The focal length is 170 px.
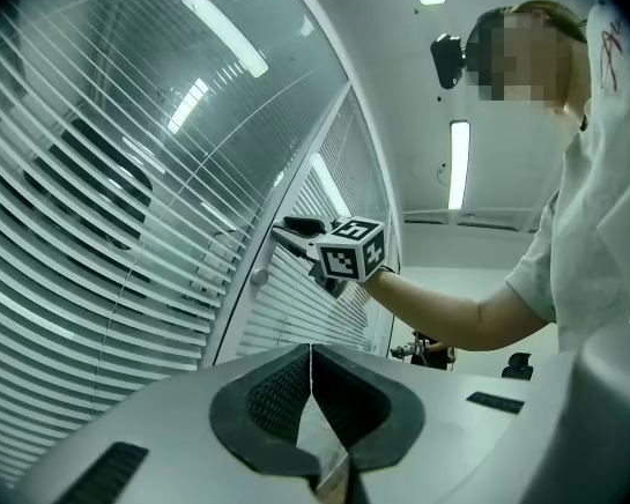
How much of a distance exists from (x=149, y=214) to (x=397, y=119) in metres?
2.75

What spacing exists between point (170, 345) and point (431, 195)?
354.9cm

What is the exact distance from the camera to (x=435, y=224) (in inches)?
117.51

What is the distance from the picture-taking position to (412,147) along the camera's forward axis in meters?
2.15

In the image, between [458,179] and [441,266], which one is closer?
[458,179]

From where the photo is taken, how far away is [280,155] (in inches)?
15.98

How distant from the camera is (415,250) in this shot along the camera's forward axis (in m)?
2.84

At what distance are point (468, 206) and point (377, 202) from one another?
8.372 feet

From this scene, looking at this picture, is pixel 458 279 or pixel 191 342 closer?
pixel 191 342

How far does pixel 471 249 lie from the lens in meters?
2.50

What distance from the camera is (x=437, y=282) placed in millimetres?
2406

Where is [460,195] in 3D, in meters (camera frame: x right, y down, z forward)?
(1.678, -0.665, 1.650)

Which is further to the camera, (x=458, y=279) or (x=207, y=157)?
(x=458, y=279)

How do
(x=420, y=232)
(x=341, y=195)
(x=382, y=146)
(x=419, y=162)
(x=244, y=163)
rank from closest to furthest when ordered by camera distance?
(x=244, y=163) → (x=341, y=195) → (x=382, y=146) → (x=419, y=162) → (x=420, y=232)

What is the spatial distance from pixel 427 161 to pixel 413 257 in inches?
61.35

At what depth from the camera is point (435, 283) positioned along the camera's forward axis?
2.41 meters

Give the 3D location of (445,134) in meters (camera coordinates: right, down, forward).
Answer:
(1.736, -1.582, 1.784)

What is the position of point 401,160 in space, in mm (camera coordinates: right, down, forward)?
(1323, -1416, 2371)

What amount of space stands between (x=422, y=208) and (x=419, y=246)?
77.4cm

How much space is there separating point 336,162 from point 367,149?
60.0 cm

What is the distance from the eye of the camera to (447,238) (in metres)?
2.75

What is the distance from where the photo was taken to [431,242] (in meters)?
2.83

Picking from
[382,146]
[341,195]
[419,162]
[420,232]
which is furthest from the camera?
[420,232]
